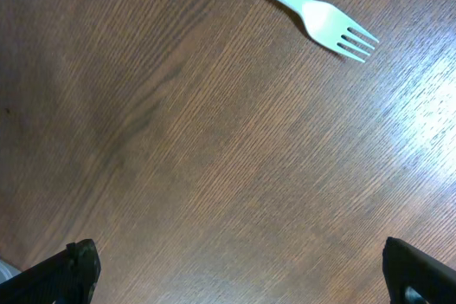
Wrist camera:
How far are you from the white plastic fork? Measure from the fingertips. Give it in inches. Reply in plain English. It measures 7.1 inches.
